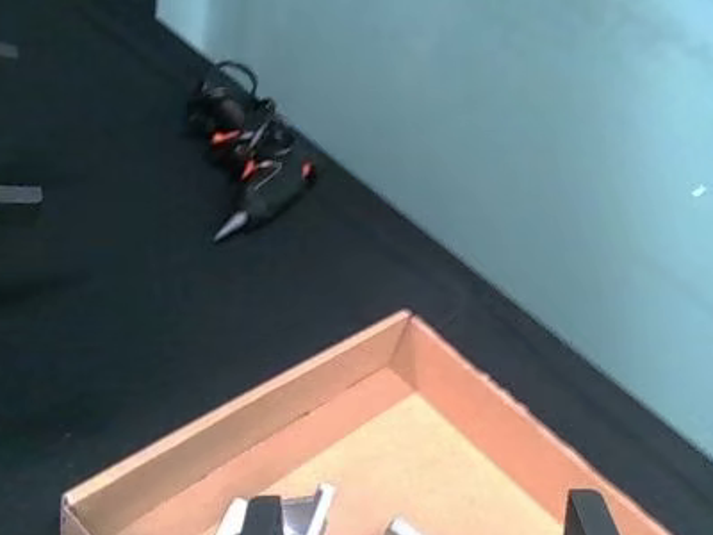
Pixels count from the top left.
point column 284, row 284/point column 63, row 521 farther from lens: point column 284, row 284
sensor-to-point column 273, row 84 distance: 102.1 centimetres
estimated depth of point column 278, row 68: 100.2 centimetres
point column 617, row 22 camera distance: 65.6 centimetres
